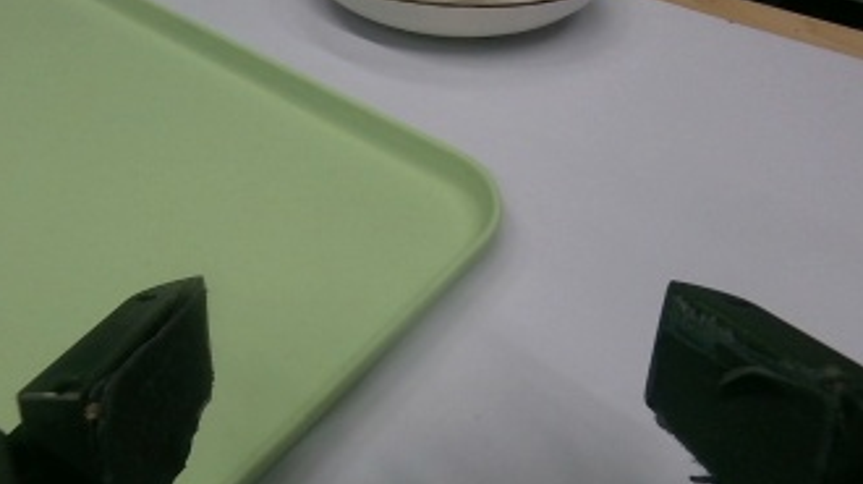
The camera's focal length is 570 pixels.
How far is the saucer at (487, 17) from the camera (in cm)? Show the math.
Physical span ≈ 12.4 cm
Edges: (341, 3), (584, 3)
Span in the image = 584 − 341 = 243 px
Distance = focal length × physical span / span in the image = 570 × 12.4 / 243 = 29.1 cm
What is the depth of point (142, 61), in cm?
27.9
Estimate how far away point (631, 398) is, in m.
0.168
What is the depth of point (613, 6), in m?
0.342
